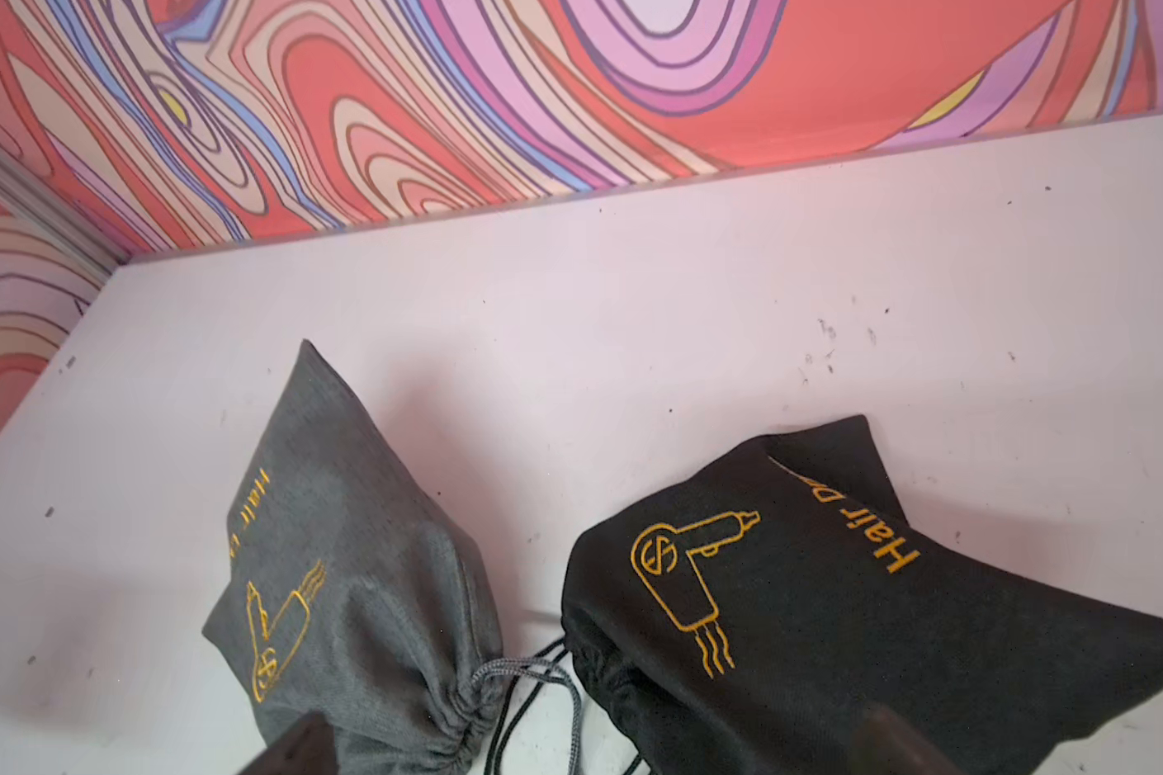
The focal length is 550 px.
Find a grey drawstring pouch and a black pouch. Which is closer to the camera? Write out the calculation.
Grey drawstring pouch: pixel (353, 621), depth ≈ 26.7 cm
Black pouch: pixel (760, 607), depth ≈ 23.8 cm
Depths: 23.8 < 26.7
Closer to the camera: black pouch
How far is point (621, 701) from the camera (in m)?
0.254
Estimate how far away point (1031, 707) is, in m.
0.185
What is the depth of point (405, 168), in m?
0.556
